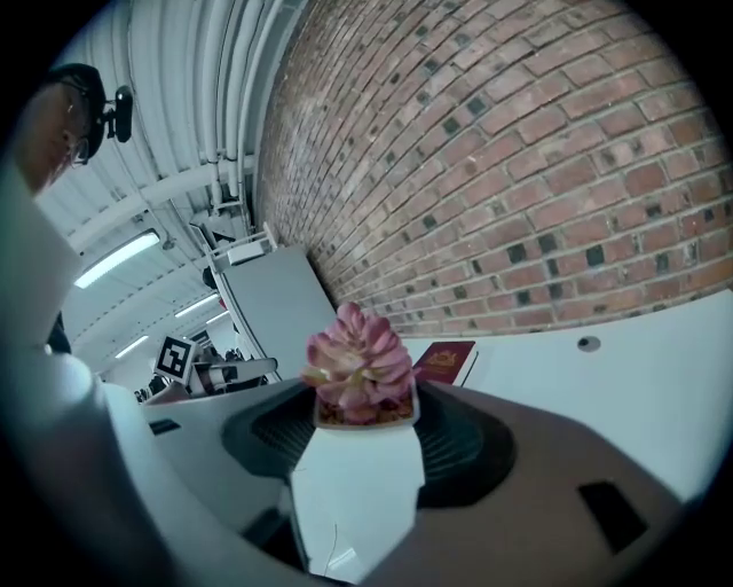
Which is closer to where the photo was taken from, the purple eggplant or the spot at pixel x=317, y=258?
I can't answer that: there isn't a purple eggplant in the photo.
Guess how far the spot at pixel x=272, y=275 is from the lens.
92.7 cm
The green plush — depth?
I can't tell, because I don't see any green plush.
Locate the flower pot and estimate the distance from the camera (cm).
x=364, y=384, 7.5 cm
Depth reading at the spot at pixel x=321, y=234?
94.8 cm
